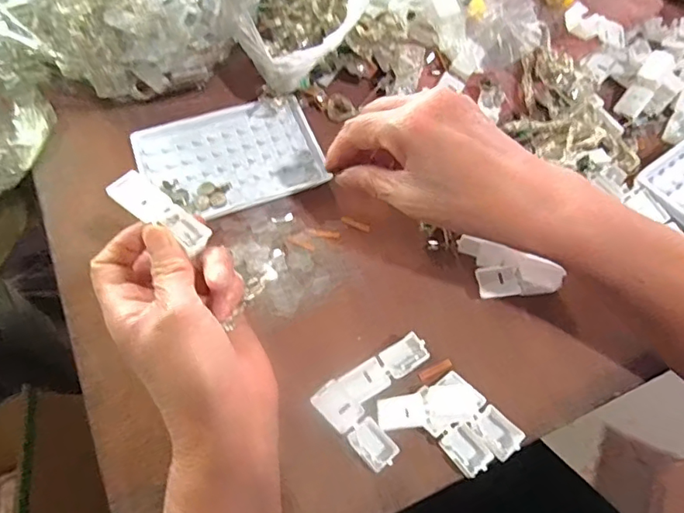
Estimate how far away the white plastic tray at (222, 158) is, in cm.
40.6
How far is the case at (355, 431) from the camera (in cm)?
31.0
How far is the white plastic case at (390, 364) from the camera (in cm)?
32.4
